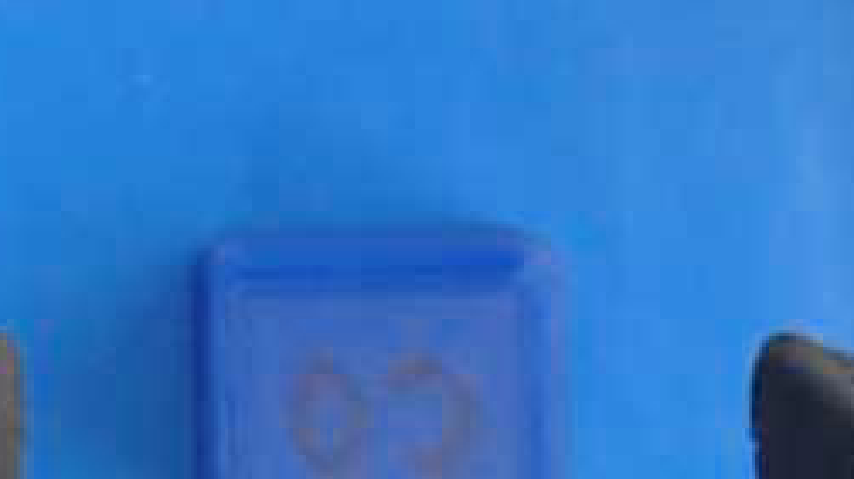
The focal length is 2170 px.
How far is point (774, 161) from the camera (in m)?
0.28
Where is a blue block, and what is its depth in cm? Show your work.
Position in the image: (382, 429)
Endpoints: (199, 407), (563, 407)
Size in pixels = 563 - 199 = 364 px
Physical size ~ 4.0 cm
Depth = focal length * physical size / size in pixels = 2170 * 4.0 / 364 = 23.8 cm
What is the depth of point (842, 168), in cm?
28.3
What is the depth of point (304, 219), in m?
0.28
